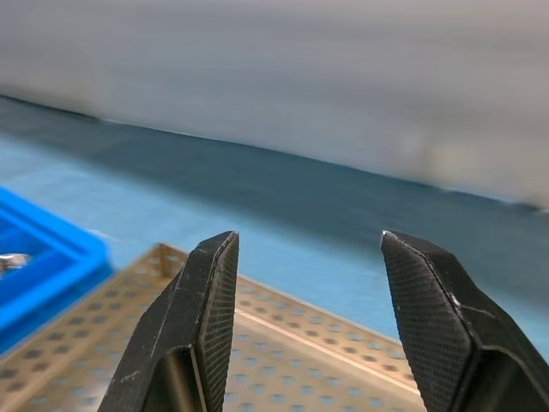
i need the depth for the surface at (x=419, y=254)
Around 7.9 cm.

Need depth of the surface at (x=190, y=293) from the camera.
Its depth is about 7.0 cm.

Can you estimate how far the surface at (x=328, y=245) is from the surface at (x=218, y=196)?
roughly 16.1 cm

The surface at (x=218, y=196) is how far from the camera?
Approximately 44.0 cm.

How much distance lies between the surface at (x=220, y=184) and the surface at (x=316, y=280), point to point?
My estimate is 21.2 cm.

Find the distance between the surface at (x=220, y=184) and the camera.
46.5 cm, roughly.

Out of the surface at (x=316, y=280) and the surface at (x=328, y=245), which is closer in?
Should be the surface at (x=316, y=280).

